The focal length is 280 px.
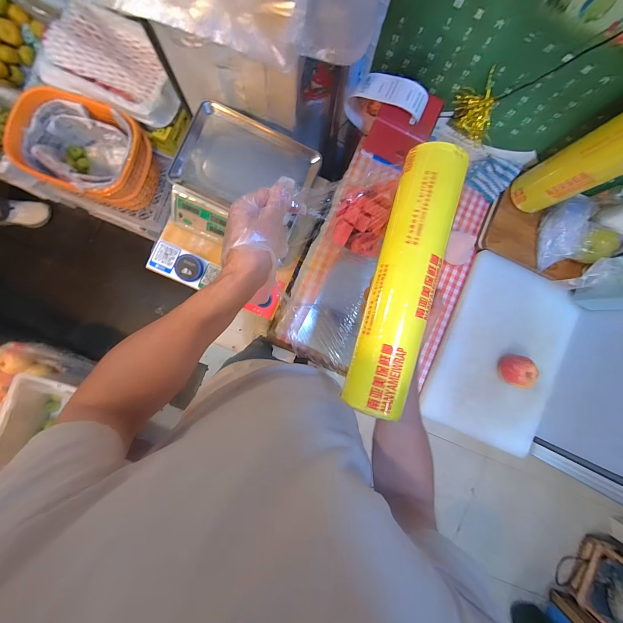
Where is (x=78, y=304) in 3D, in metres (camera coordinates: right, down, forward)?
(-1.164, -0.033, 1.420)

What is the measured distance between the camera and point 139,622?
0.141 m

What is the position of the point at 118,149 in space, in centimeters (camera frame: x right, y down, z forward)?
(-69.4, -58.3, 102.3)

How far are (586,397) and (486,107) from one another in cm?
86.5

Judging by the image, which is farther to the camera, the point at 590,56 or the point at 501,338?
the point at 501,338

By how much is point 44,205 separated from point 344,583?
6.338 feet

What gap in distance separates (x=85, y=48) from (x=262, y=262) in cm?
117.1

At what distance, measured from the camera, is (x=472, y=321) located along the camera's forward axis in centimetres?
71.0

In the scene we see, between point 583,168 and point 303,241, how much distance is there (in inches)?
25.17

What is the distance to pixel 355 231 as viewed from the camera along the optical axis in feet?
2.153

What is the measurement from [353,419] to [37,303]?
5.744 ft

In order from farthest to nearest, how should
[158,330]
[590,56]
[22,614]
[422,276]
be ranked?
[590,56] → [422,276] → [158,330] → [22,614]

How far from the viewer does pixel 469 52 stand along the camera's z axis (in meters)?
0.532

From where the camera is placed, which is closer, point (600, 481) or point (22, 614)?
point (22, 614)

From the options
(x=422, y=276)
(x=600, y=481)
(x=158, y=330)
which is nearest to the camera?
(x=158, y=330)

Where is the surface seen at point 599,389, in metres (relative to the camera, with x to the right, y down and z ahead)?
(0.854, 0.231, 0.842)

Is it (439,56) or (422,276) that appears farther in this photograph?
(439,56)

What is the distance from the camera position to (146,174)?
1.030m

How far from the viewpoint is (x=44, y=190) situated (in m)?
1.151

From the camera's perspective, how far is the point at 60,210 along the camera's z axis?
55.38 inches

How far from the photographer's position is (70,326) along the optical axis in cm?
141.4

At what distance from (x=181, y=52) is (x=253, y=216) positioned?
2.036 ft

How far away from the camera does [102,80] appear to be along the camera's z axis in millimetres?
935
